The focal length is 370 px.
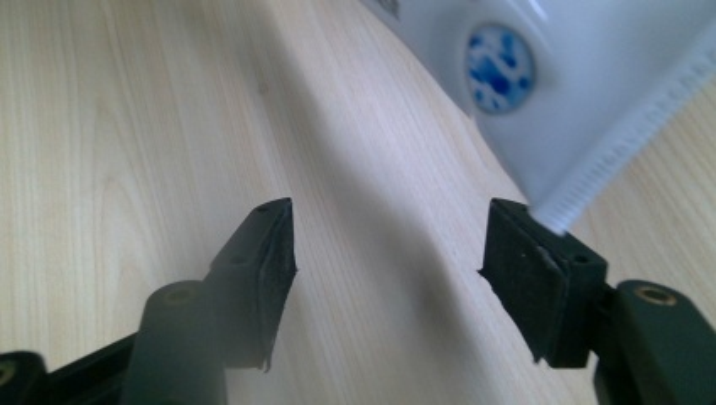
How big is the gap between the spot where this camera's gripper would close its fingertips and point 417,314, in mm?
52

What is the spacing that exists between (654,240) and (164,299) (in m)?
0.174

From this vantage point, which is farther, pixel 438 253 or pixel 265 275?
pixel 438 253

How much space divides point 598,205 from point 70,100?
25.4cm

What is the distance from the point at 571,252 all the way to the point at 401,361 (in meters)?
0.088

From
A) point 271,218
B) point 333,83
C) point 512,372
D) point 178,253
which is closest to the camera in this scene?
point 271,218

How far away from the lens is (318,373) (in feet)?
0.460

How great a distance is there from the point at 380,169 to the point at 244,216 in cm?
6.3

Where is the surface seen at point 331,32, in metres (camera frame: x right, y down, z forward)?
(-0.013, -0.086, 0.186)

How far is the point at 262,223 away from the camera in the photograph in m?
0.087

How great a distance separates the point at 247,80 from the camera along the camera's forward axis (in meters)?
0.182

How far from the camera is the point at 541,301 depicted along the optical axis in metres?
0.078

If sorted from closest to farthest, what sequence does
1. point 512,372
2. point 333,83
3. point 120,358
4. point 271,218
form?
point 120,358 → point 271,218 → point 512,372 → point 333,83

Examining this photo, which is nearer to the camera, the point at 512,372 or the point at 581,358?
the point at 581,358

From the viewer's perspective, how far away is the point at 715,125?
15.8 cm

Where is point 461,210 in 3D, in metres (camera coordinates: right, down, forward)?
(0.044, 0.003, 0.155)

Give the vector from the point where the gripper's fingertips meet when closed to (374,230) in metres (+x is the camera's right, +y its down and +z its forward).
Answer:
(-0.002, 0.005, 0.043)

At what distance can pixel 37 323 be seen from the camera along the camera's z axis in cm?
15.2

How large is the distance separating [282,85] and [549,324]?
0.502ft

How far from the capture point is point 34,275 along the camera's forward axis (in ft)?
0.520

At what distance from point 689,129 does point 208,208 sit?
213 millimetres

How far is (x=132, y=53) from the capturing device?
0.192 metres

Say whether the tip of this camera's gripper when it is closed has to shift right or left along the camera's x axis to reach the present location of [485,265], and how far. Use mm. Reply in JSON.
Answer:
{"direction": "right", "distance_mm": 30}

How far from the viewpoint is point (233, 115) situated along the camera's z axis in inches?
6.93

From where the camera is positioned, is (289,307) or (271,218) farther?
(289,307)

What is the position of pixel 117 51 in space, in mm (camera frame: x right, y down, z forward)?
(-127, -80, 193)

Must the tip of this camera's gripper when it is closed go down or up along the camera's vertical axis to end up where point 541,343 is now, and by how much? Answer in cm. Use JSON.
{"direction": "down", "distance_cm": 2.4}
